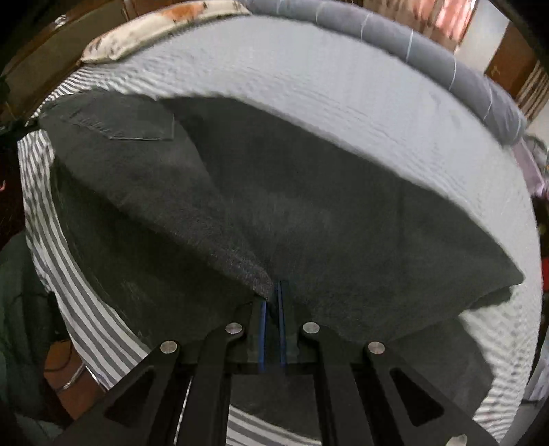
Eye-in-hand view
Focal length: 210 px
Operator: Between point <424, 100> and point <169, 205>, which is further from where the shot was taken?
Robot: Point <424, 100>.
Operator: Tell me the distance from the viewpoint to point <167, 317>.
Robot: 12.5 cm.
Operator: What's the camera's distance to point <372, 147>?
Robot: 23.5 cm.
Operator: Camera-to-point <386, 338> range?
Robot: 14.4 cm.
